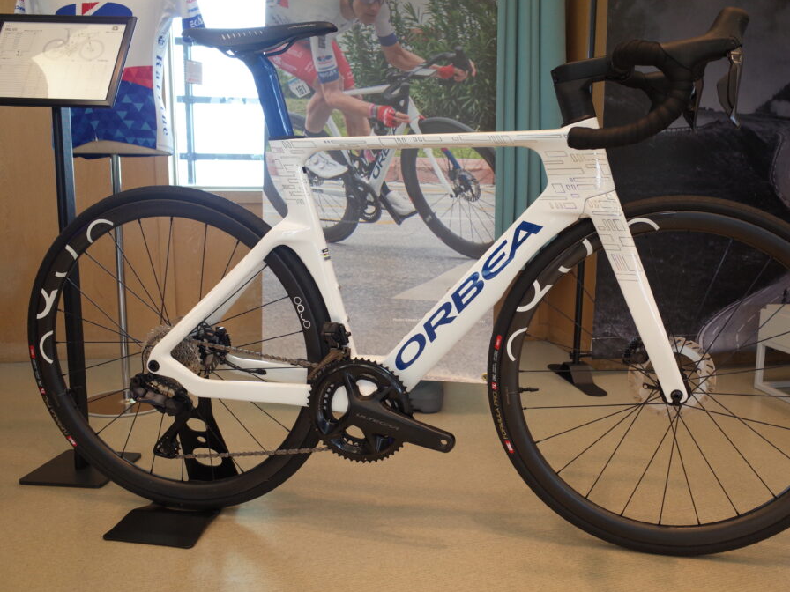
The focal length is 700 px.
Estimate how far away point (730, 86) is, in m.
0.96
